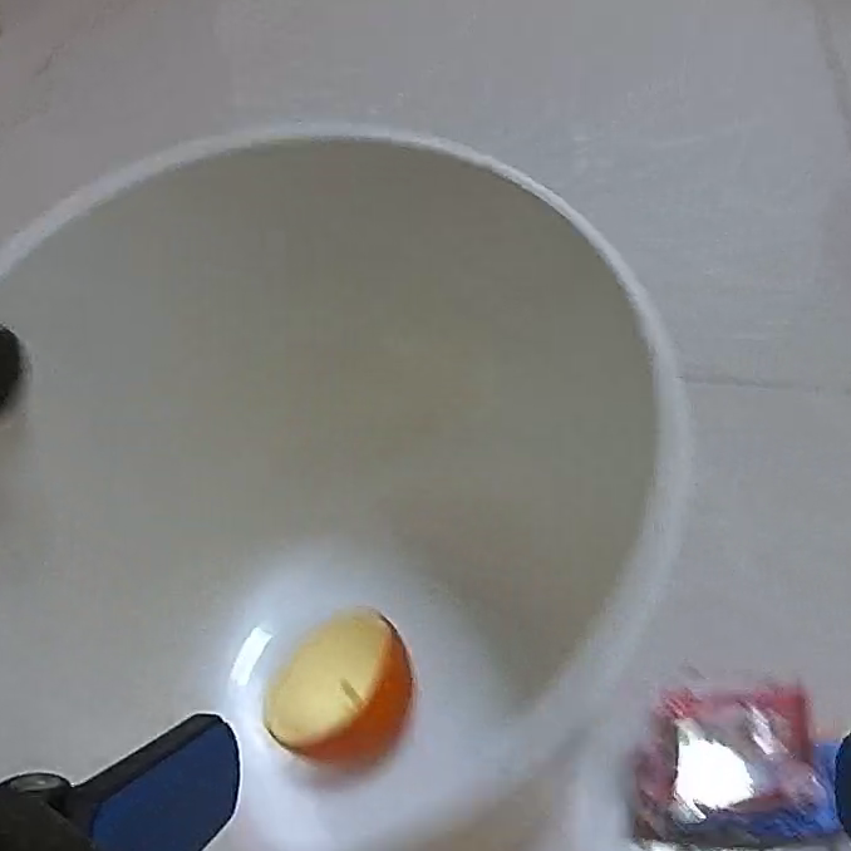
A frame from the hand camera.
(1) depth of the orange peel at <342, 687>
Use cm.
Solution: 40 centimetres.
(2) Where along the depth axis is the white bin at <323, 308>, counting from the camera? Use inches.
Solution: 14 inches.
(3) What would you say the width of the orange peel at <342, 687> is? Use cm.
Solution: 6 centimetres.
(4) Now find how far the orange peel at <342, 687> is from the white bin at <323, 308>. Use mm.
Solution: 165 millimetres.
